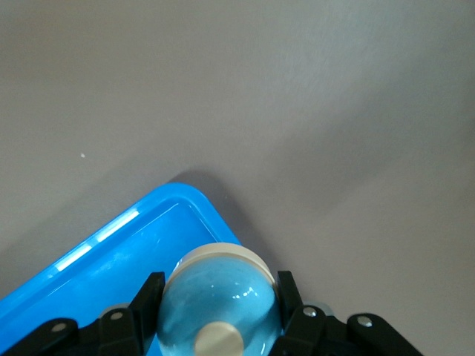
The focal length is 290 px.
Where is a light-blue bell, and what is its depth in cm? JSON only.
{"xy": [220, 308], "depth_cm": 11.9}
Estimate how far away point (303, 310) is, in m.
0.113
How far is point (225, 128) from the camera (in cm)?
29.1
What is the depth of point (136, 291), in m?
0.312
